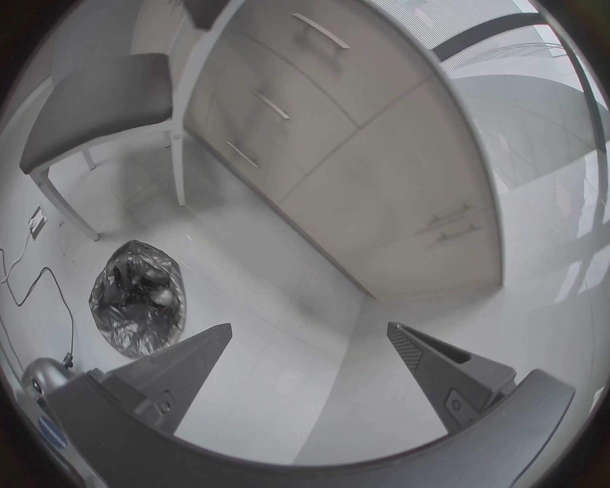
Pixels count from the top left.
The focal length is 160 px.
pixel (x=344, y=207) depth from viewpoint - 21.4 inches
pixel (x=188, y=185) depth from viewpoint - 23.2 inches
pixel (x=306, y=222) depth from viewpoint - 27.0 inches
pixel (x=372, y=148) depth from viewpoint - 14.2 inches
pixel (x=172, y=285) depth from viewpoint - 11.6 inches
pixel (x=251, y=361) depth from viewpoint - 21.6 inches
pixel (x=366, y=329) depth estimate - 33.5 inches
